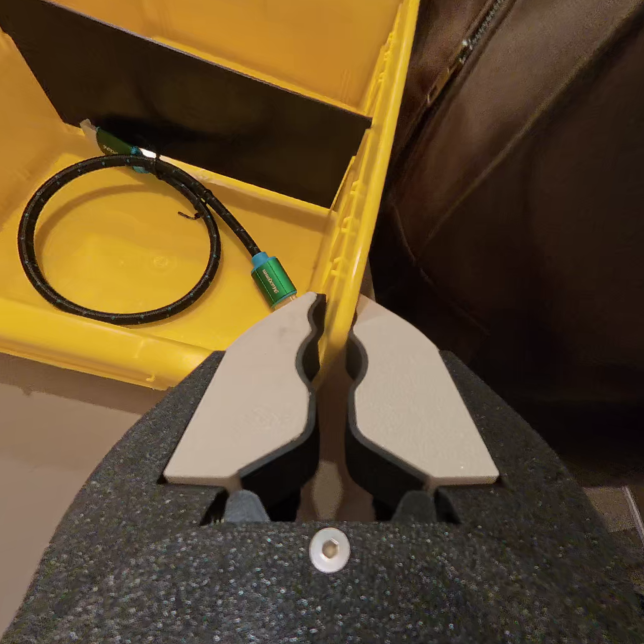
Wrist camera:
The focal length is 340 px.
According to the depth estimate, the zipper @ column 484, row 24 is 7 in from the camera.
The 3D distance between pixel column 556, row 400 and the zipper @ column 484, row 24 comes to 9 in.
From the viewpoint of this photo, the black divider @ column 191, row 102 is 7 in away.
